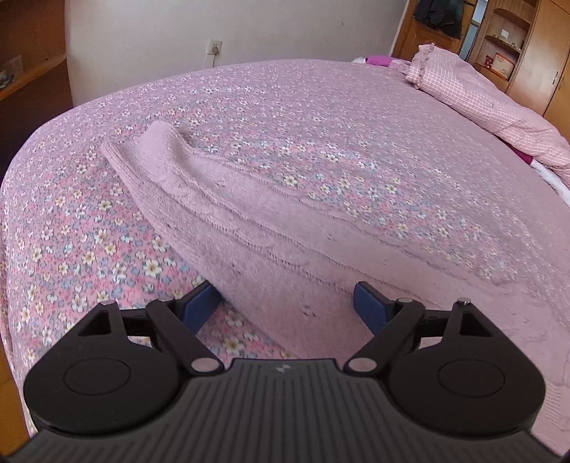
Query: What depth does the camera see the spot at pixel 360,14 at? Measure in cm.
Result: 181.1 cm.
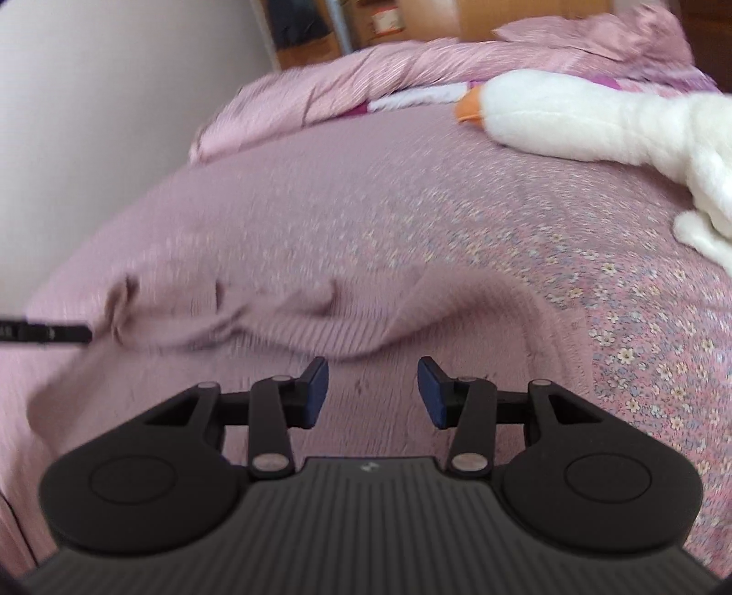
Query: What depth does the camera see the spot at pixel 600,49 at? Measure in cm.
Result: 62.5 cm.
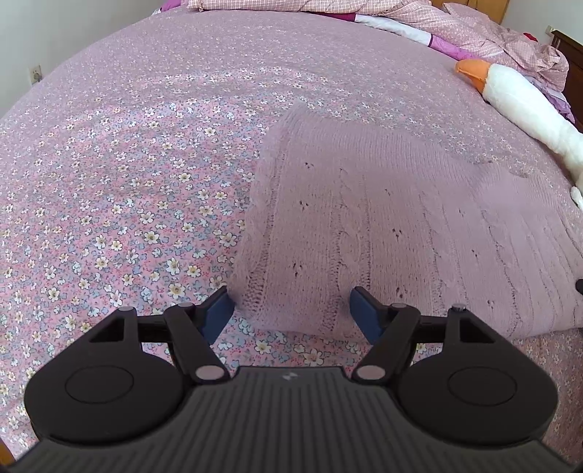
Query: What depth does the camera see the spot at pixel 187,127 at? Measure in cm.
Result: 26.0 cm.
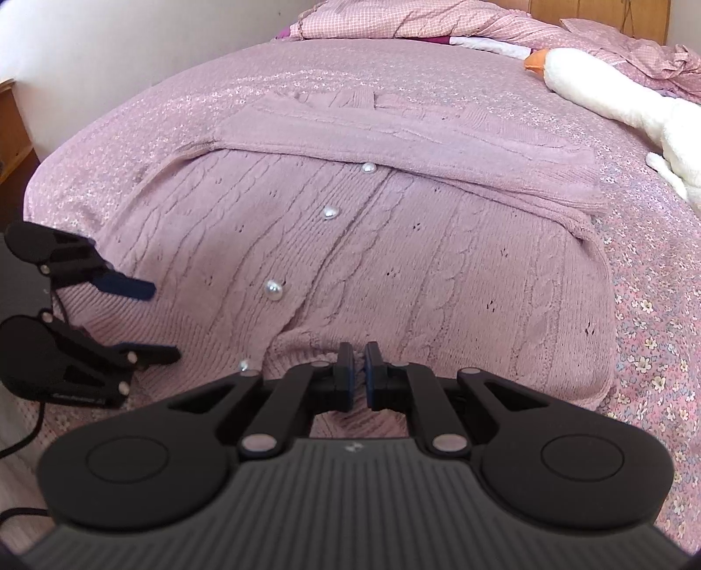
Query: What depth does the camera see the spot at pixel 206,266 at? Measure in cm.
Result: 22.3 cm.
